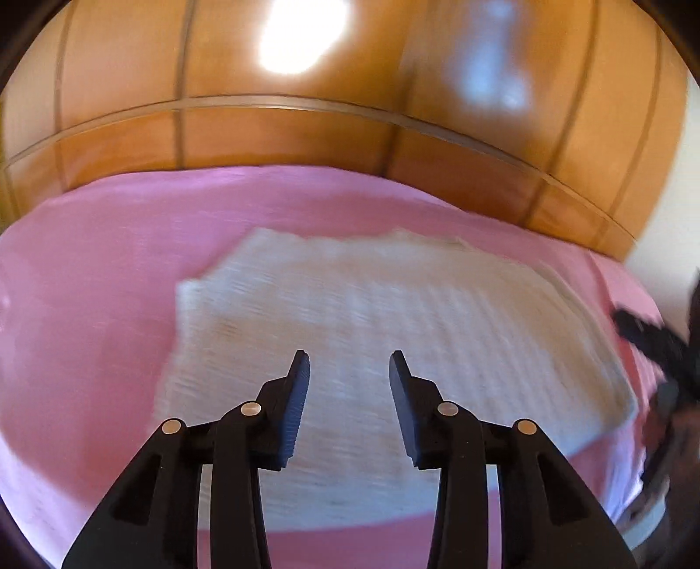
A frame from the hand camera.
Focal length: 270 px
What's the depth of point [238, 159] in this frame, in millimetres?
387 millimetres or so.
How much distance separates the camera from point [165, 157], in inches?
That's 14.0 inches.
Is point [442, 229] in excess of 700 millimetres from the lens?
nope
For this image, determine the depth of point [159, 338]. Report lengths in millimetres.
Point [159, 338] sits about 163 millimetres away.
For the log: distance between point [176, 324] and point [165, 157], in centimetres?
Looks like 37.7 centimetres.
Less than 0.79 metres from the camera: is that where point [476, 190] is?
yep
